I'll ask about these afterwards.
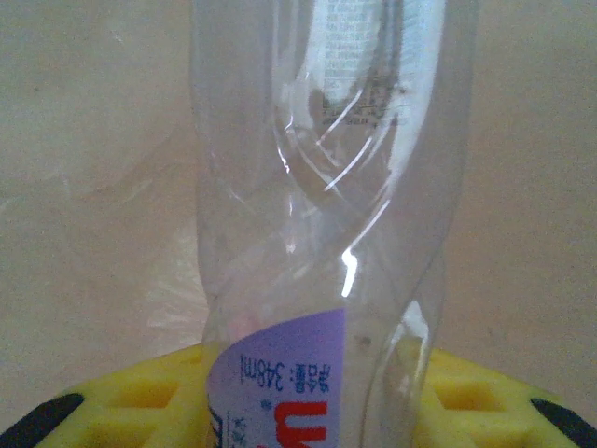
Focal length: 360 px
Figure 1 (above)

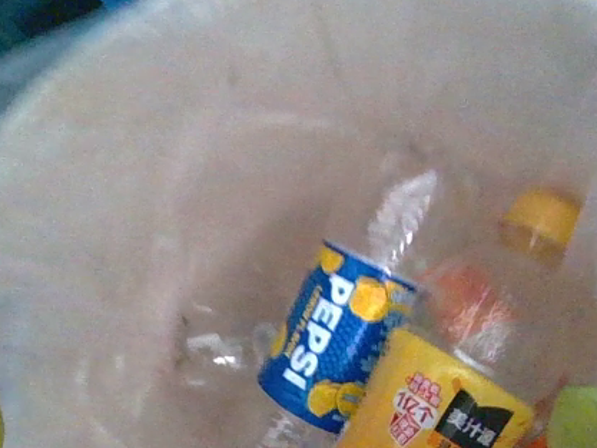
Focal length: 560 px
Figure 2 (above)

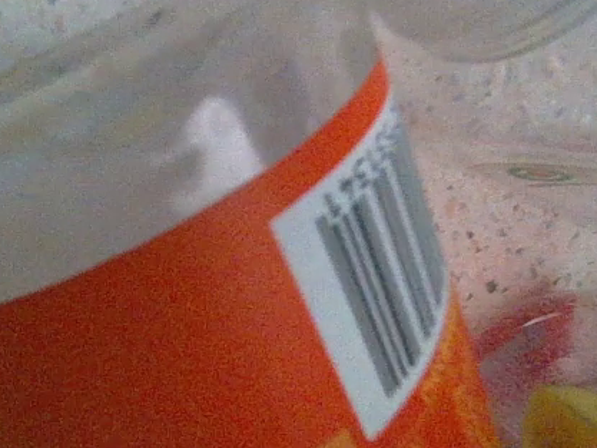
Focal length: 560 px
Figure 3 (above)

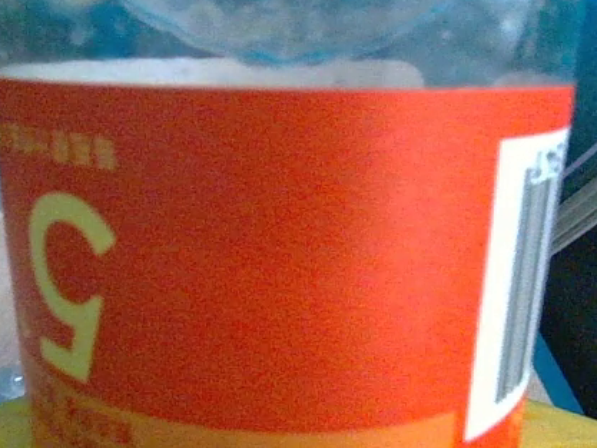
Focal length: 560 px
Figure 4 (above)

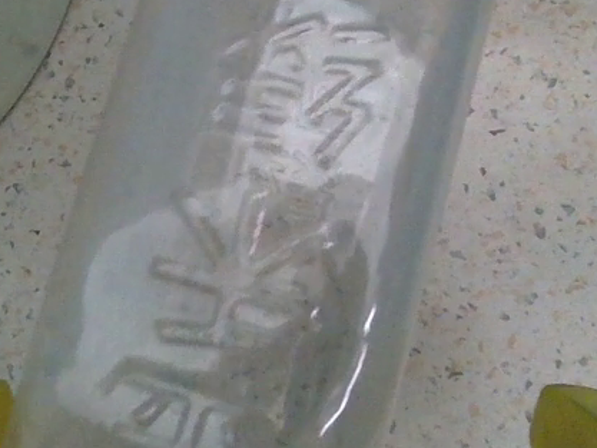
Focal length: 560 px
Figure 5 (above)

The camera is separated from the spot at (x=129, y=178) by 6in.
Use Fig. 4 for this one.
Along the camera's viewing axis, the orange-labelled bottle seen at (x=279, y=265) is 2in out.
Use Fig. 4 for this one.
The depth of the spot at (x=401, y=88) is 2in.
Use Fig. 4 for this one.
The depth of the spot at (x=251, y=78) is 2in.
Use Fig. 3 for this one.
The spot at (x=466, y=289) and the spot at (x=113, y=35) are 4in apart.
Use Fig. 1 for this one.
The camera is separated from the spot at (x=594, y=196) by 5in.
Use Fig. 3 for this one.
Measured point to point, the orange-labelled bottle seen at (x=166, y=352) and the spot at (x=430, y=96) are 4in apart.
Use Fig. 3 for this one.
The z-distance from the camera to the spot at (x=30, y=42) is 3in.
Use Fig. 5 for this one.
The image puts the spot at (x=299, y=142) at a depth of 6in.
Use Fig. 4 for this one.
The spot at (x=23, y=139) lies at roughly 2in from the camera.
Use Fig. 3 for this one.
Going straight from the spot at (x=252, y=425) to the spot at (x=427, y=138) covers 4in.
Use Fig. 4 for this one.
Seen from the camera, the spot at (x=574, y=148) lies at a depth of 27in.
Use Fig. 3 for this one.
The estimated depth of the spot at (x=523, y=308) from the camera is 6in.
